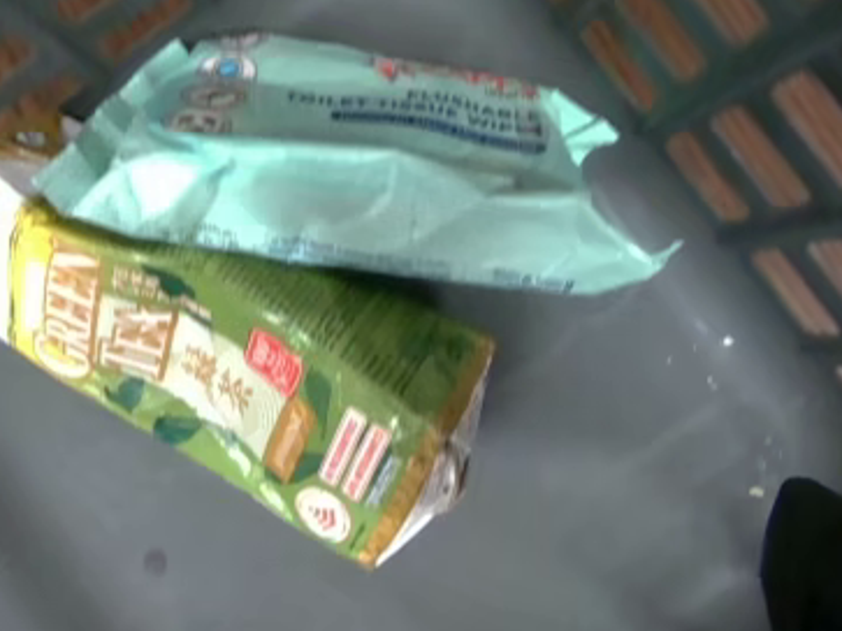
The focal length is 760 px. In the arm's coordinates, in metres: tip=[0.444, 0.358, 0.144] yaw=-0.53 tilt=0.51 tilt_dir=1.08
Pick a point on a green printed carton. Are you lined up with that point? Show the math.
Green printed carton: at (286, 370)
Going straight down, the gripper lands at: (360, 429)
Error right in the picture: about -0.017 m
Error up in the picture: about 0.012 m
Picture right, in the arm's axes = (cos(yaw), sin(yaw)) = (cos(-0.53), sin(-0.53)) = (0.863, -0.506)
Picture up, in the arm's axes = (-sin(yaw), cos(yaw)) = (0.506, 0.863)
Move = error right * picture right + error up * picture up = -0.017 * (0.863, -0.506) + 0.012 * (0.506, 0.863) = (-0.009, 0.019) m
New position = tip + move = (0.444, 0.358) + (-0.009, 0.019) = (0.435, 0.377) m
Length of the move = sqrt((-0.009)^2 + 0.019^2) = 0.021 m
Lined up (within 0.02 m)? 0.021 >= 0.02, so no
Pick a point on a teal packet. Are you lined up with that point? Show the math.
Teal packet: at (300, 151)
Going straight down, the gripper lands at: (360, 429)
Error right in the picture: about -0.013 m
Error up in the picture: about 0.058 m
Picture right, in the arm's axes = (cos(yaw), sin(yaw)) = (cos(-0.53), sin(-0.53)) = (0.863, -0.506)
Picture up, in the arm's axes = (-sin(yaw), cos(yaw)) = (0.506, 0.863)
Move = error right * picture right + error up * picture up = -0.013 * (0.863, -0.506) + 0.058 * (0.506, 0.863) = (0.018, 0.057) m
New position = tip + move = (0.444, 0.358) + (0.018, 0.057) = (0.462, 0.415) m
Length of the move = sqrt(0.018^2 + 0.057^2) = 0.060 m
Lined up (within 0.02 m)? 0.060 >= 0.02, so no
